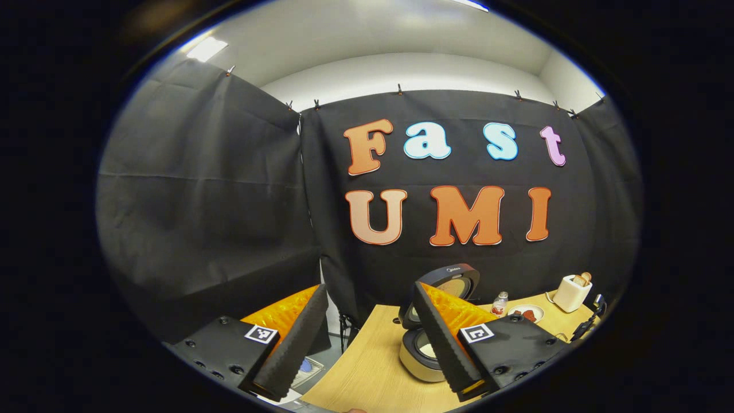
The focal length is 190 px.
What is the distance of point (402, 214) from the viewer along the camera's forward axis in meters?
0.88

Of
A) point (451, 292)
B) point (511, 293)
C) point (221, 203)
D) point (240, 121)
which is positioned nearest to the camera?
point (451, 292)

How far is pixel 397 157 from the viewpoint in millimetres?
885

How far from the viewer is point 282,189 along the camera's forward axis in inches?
33.48

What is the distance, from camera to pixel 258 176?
70.0 centimetres

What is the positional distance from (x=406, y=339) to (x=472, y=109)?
1.20 meters

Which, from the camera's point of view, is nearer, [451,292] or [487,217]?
[451,292]

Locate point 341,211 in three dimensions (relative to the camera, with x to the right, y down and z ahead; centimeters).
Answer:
(-15.0, 2.3, 102.9)

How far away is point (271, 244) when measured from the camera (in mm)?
715

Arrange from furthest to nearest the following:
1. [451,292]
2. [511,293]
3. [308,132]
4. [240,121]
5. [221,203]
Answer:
1. [308,132]
2. [511,293]
3. [240,121]
4. [221,203]
5. [451,292]

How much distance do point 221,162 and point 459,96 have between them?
1.22 meters

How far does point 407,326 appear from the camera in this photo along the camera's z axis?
1.389ft

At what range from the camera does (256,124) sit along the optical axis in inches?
26.76

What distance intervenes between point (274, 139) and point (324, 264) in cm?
87.4

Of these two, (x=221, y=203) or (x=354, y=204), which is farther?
(x=354, y=204)

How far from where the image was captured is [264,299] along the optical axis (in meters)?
0.58

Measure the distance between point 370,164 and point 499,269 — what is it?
0.93 metres

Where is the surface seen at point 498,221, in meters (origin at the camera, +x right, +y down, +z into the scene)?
(0.625, 0.069, 0.720)

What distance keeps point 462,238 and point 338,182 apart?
2.412 feet

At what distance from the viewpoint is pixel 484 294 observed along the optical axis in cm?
73.1

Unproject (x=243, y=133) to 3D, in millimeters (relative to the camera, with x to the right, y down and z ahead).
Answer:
(-543, -372, 602)

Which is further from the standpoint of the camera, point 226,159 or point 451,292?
point 226,159

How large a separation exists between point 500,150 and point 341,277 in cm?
124.1
